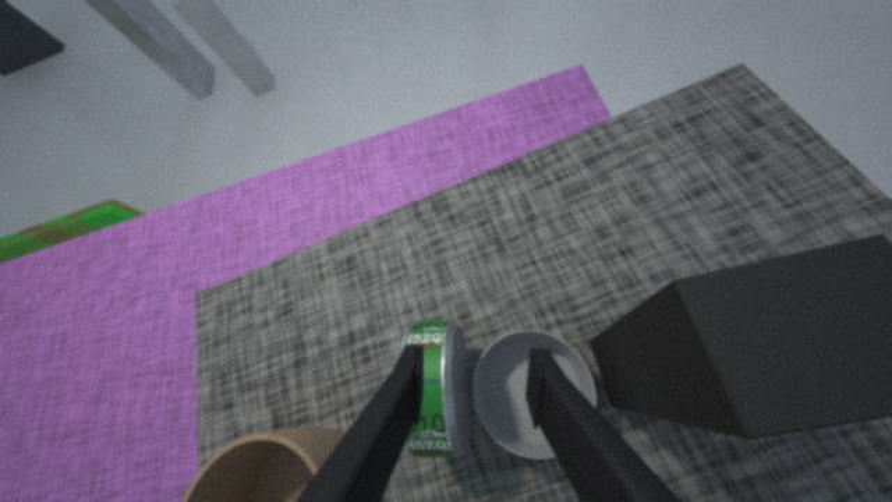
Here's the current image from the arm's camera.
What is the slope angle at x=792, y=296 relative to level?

0°

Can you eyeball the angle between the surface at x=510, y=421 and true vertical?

90°

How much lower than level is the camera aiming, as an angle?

65°

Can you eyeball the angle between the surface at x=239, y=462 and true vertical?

1°

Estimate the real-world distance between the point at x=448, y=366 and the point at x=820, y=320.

154 mm

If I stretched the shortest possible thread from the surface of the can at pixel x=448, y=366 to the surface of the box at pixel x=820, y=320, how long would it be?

92 mm

